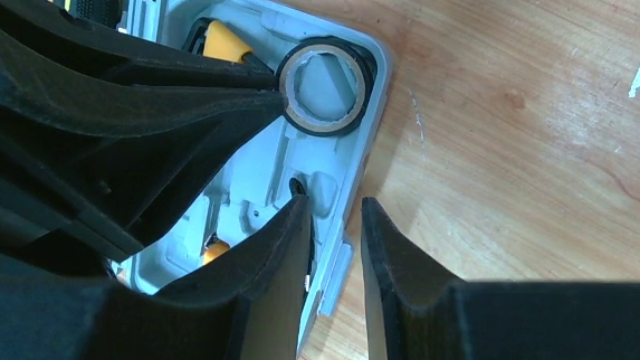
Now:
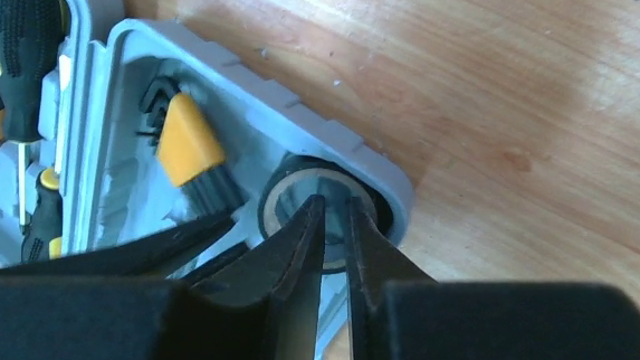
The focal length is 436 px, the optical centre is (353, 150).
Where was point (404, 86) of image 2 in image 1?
[432, 44]
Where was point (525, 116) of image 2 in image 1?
[521, 65]
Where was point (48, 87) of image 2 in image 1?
hidden
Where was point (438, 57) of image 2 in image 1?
[459, 22]
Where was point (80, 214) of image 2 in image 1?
hidden
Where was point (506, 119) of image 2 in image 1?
[507, 67]
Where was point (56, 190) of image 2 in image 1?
hidden
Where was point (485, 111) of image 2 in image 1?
[492, 62]
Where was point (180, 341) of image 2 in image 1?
on the gripper
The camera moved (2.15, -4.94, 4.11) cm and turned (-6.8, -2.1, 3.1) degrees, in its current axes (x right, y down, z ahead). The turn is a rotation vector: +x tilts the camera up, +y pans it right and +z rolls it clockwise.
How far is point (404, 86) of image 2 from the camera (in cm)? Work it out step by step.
Same point in image 1: (432, 44)
Lens distortion: small
Without the rotation = (432, 44) rotated by (6.8, 2.1, -3.1) degrees = (444, -19)
Disparity in y = -19 - 86 = -105 px
Pixels from centre = -19 - 150 = -169 px
Depth = (focal length * move down - pixels from centre * move ahead) / disparity = (436 * (-4.94) - (-169) * 4.11) / (-105) = (-2153.84 - (-694.59)) / (-105) = -1459.25 / (-105) = 13.9 cm
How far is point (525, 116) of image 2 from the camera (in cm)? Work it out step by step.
Same point in image 1: (521, 65)
Lens distortion: small
Without the rotation = (521, 65) rotated by (6.8, 2.1, -3.1) degrees = (539, -2)
Disparity in y = -2 - 116 = -118 px
Pixels from centre = -2 - 150 = -152 px
Depth = (focal length * move down - pixels from centre * move ahead) / disparity = (436 * (-4.94) - (-152) * 4.11) / (-118) = (-2153.84 - (-624.72)) / (-118) = -1529.12 / (-118) = 13.0 cm
